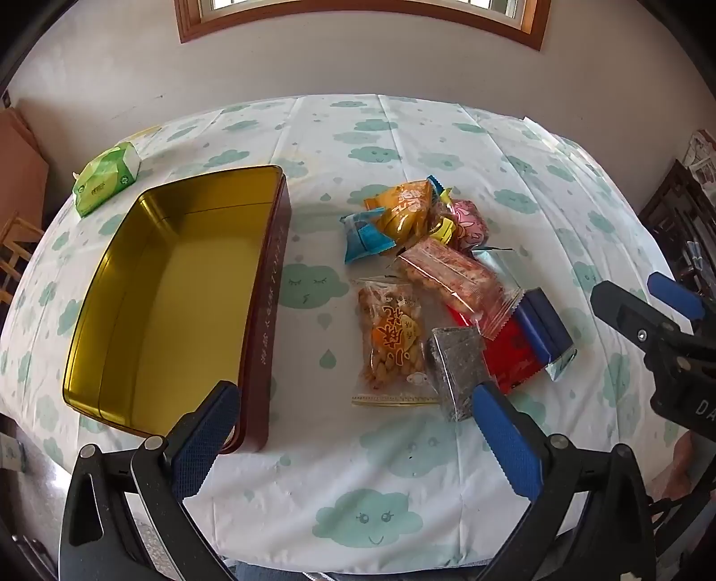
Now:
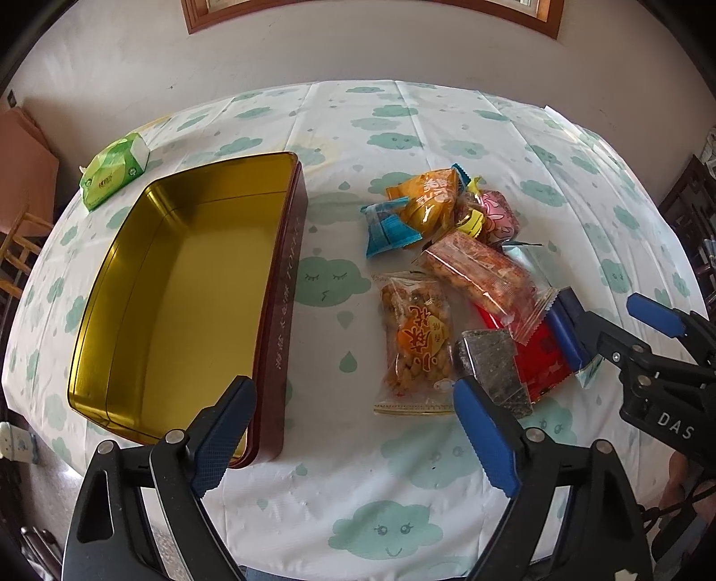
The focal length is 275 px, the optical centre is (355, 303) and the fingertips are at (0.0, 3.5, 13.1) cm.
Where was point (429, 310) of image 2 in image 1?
[401, 310]
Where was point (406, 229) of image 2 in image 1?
[381, 237]
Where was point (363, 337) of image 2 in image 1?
[341, 336]
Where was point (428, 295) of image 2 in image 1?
[400, 297]
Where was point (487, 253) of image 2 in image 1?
[456, 257]
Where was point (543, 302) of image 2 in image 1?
[510, 301]
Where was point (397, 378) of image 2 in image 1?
[372, 372]
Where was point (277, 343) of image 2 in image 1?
[262, 341]
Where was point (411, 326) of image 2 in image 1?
[384, 324]
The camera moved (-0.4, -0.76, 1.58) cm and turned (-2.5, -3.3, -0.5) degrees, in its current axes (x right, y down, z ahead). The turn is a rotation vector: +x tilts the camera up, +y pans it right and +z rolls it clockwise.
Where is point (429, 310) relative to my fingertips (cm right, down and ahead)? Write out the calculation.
Same point in image 1: (401, 310)
Lens distortion: small
Corrected for the turn = (401, 310) rotated by (2.5, 3.3, 0.5) degrees = (417, 298)
Disparity in x = 417 - 429 = -12 px
Pixels from centre = 417 - 355 = 62 px
Depth = (focal length * move right - pixels from centre * move ahead) / disparity = (275 * (-0.4) - 62 * 1.58) / (-12) = (-110 - 97.96) / (-12) = -207.96 / (-12) = 17.3 cm
Right of the camera = (x - centre x) * depth / focal length = (429 - 355) * 17.3 / 275 = 4.7 cm
Down from the camera = (y - centre y) * depth / focal length = (310 - 303) * 17.3 / 275 = 0.4 cm
From the fingertips = (right, down, depth) - fingertips = (4.7, 0.4, 17.3) - (0.0, 3.5, 13.1) = (4.7, -3.1, 4.2) cm
Between the fingers? no
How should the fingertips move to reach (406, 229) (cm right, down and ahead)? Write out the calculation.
Same point in image 1: (381, 237)
Lens distortion: small
Corrected for the turn = (381, 237) rotated by (2.5, 3.3, 0.5) degrees = (398, 224)
Disparity in x = 398 - 406 = -8 px, too small to triangulate
Depth by eye ~ 19.8 cm
Right of the camera ~ 3.7 cm
Down from the camera ~ -5.5 cm
From the fingertips = (right, down, depth) - fingertips = (3.7, -5.5, 19.8) - (0.0, 3.5, 13.1) = (3.7, -9.0, 6.7) cm
Between the fingers? no
